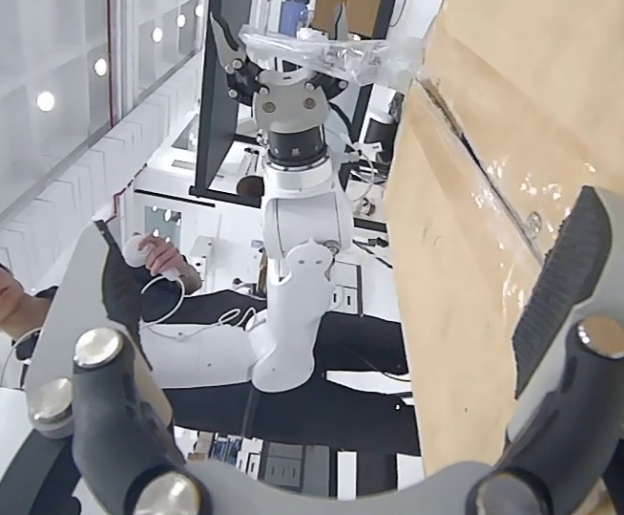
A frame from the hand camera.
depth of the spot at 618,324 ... 73 mm
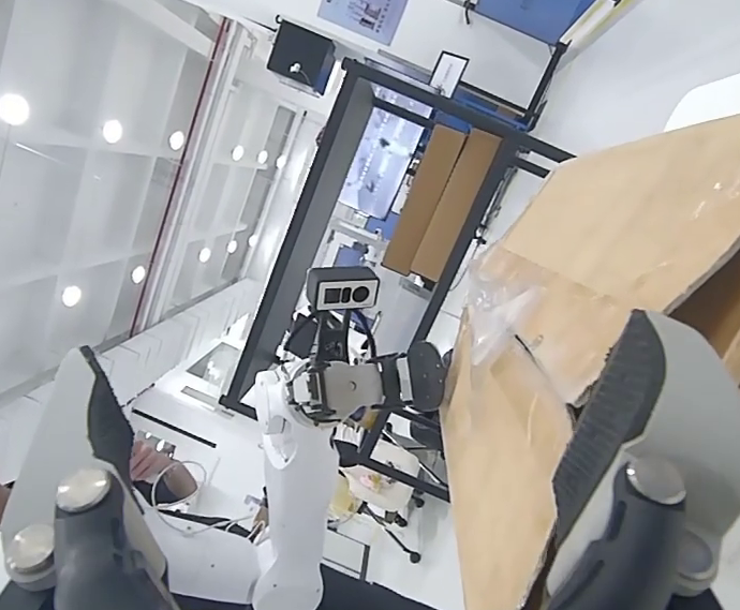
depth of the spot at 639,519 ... 69 mm
